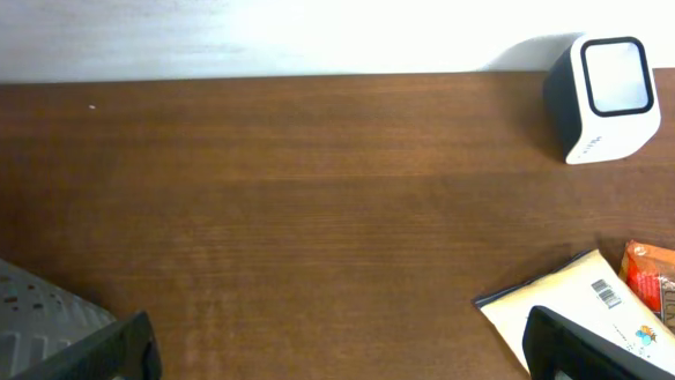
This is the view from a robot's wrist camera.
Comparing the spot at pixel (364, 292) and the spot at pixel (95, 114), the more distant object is the spot at pixel (95, 114).
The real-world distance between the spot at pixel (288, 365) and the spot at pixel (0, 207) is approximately 36.5 cm.
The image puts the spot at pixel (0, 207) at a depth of 41.7 cm.
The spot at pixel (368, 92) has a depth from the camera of 47.8 cm.
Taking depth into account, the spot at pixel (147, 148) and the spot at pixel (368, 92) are 27.6 cm apart.
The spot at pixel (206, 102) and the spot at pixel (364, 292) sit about 30.3 cm from each other.
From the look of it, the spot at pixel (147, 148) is 44.7 cm from the camera.
